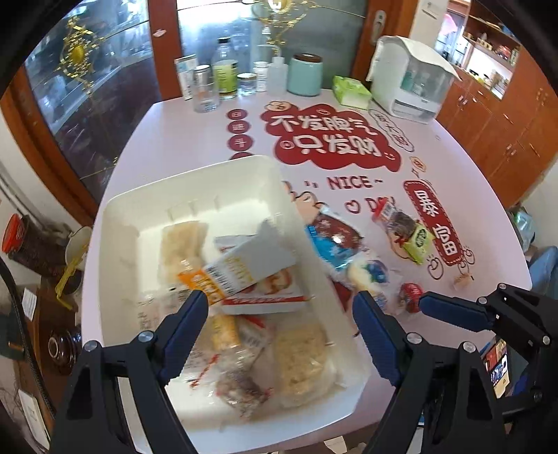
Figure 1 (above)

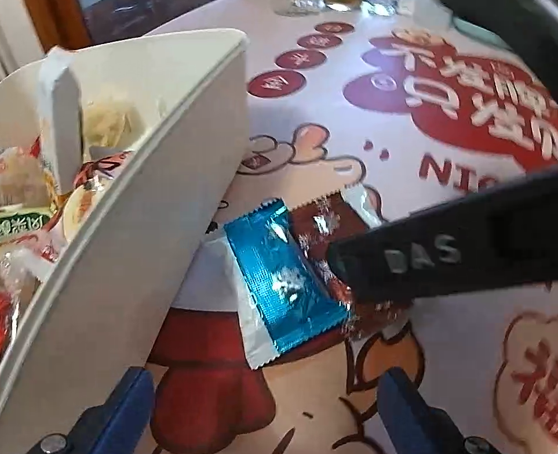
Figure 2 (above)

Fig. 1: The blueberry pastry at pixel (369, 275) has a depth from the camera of 257 millimetres.
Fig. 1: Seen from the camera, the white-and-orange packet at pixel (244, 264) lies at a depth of 207 millimetres.
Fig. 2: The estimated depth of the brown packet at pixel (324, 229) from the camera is 190 millimetres.
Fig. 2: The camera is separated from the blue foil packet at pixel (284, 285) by 162 millimetres.
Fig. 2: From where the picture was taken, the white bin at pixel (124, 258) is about 126 millimetres away.
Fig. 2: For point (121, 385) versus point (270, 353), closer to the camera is point (121, 385).
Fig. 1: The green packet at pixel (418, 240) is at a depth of 312 millimetres.
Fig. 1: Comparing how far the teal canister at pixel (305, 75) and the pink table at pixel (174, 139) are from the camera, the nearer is the pink table.
